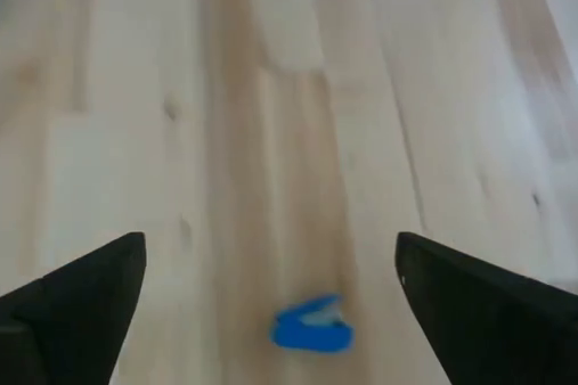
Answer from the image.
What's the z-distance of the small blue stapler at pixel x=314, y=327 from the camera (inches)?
about 7.2in
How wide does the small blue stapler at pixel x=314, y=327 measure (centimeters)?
about 2.3cm
